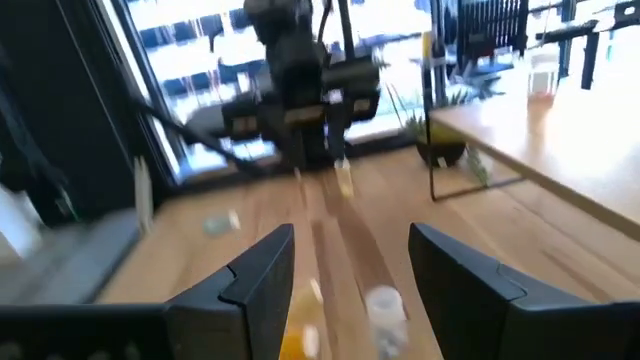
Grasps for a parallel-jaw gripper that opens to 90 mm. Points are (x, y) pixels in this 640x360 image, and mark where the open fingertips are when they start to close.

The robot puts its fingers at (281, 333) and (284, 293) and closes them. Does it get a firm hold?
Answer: No

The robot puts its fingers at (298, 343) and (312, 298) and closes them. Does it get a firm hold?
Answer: No

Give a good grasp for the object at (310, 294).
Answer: [[296, 308], [327, 288]]

